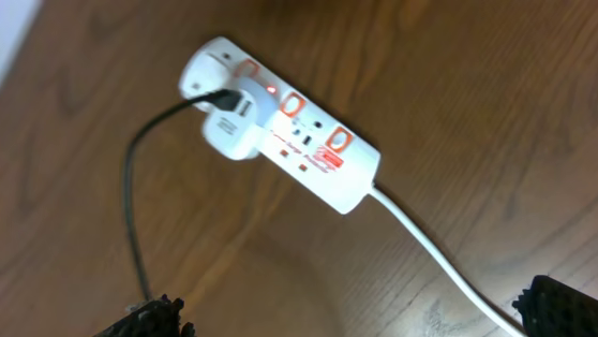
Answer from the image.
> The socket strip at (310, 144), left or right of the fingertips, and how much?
2.7 cm left
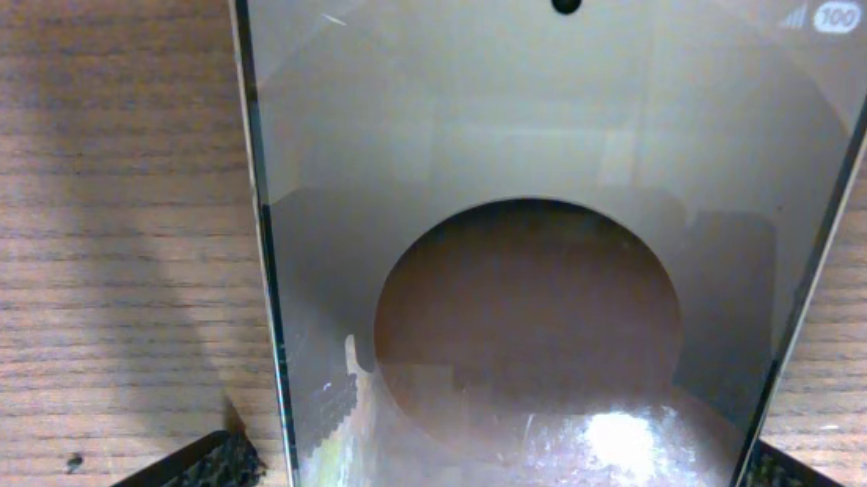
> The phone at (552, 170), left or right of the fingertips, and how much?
1.1 cm right
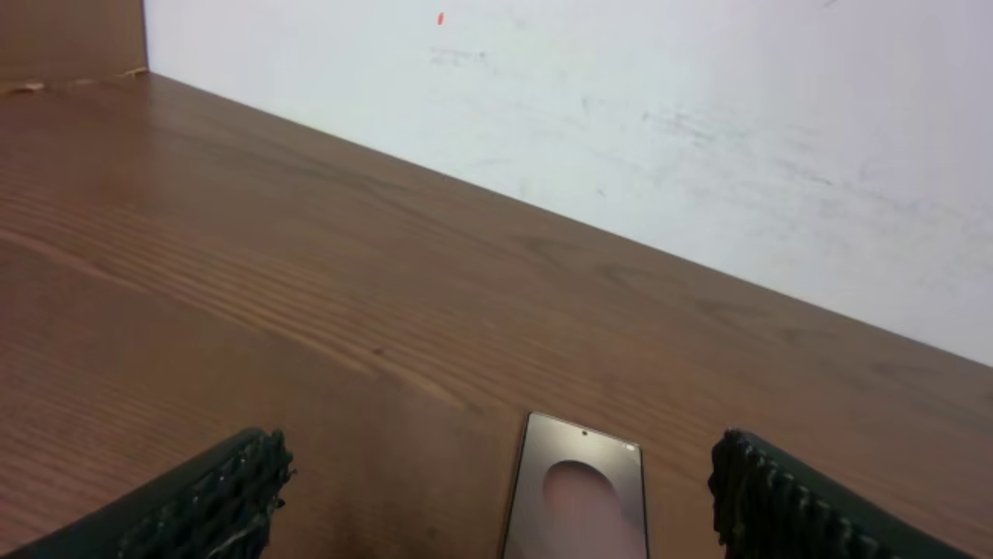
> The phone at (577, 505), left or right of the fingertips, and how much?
4.4 cm right
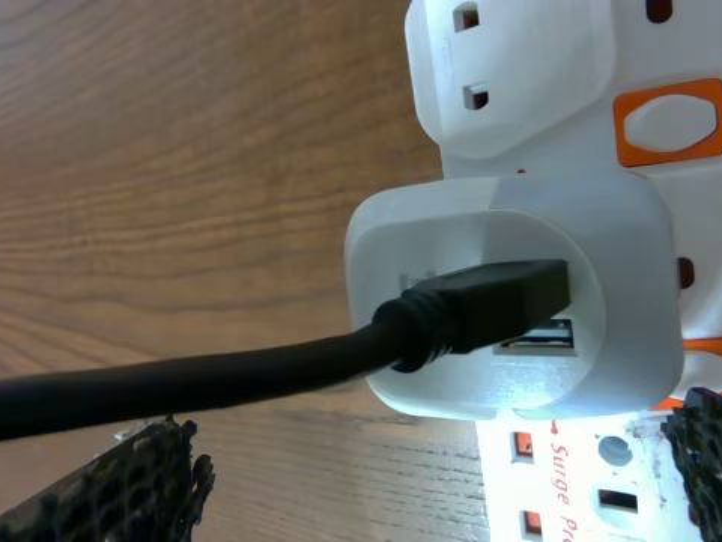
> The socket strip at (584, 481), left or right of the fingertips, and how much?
4.3 cm right
